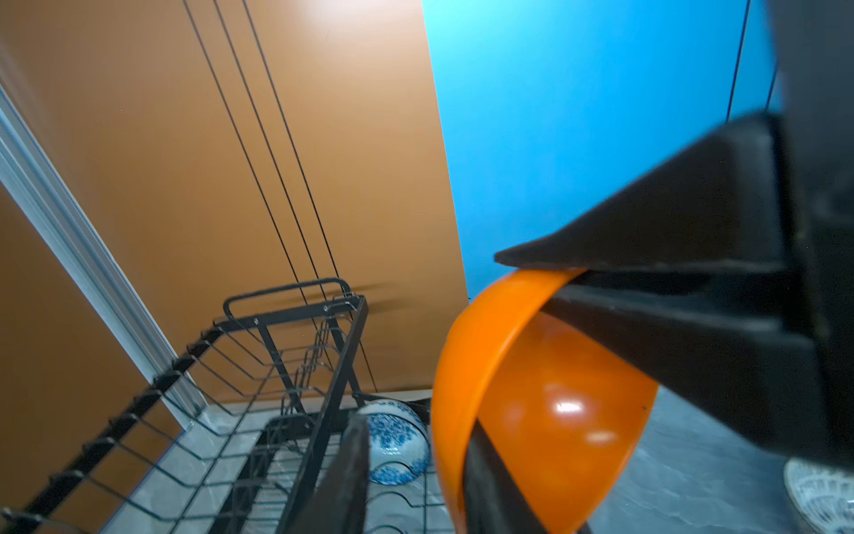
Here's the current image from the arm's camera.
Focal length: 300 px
How far in front of the end effector tip, along its axis, is the blue-flowered bowl at (393, 439) (cm)?
19.5cm.
By how much should the gripper move forward to bring its tips level with the orange bowl at (555, 416) (cm)?
3.3cm.
How far past the fingertips, in the pointing direction, is the rack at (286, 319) (cm)?
24.7cm.
In the gripper's own frame, what is the left/right and up/down move toward the blue-flowered bowl at (393, 439) (cm)?
Left: 2.7cm, down: 28.7cm.
In the left-right direction, how far is the rack from the fingers (cm)?
Left: 15.9cm.
Where is the orange bowl at (555, 416) left-right relative to the gripper fingers, and how far (cm)?
Right: 6.7cm.
